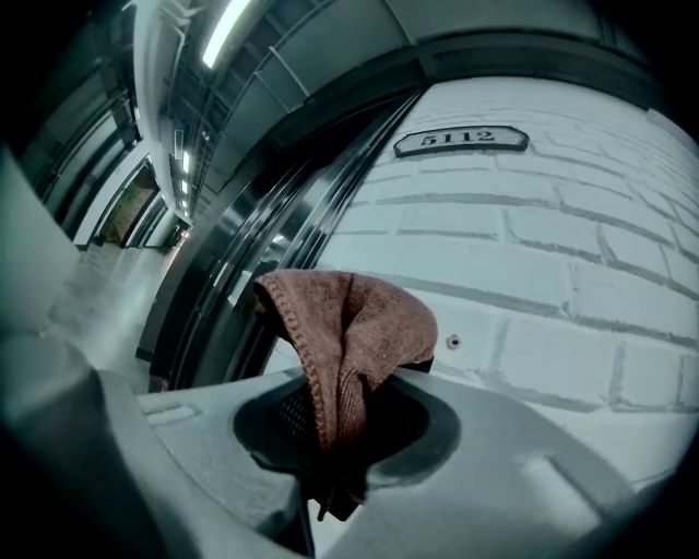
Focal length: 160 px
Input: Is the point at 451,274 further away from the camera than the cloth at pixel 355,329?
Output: yes
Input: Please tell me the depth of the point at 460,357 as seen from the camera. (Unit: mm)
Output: 108 mm
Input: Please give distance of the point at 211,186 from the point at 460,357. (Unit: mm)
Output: 5034 mm
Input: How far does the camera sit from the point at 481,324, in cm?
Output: 11.1 cm
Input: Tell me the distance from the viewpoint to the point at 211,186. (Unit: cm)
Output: 296.5 cm
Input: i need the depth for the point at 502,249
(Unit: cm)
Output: 12.4 cm
